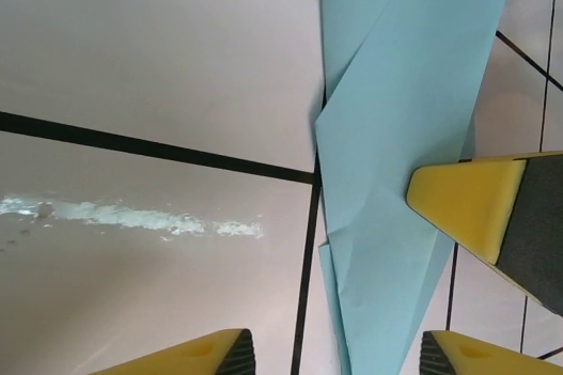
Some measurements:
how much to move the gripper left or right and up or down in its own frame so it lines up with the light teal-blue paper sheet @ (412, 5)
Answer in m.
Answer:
Move the gripper 0.031 meters to the right and 0.065 meters up.
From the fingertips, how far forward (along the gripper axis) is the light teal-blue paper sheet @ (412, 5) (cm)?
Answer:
Roughly 12.0 centimeters ahead of the tips.
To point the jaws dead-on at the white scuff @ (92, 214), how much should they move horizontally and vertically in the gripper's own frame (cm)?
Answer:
To line the gripper up with the white scuff @ (92, 214) in its own frame, it should move 5.8 centimeters to the left and 2.4 centimeters up.
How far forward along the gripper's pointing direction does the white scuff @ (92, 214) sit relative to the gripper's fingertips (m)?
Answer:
Around 0.019 meters forward.
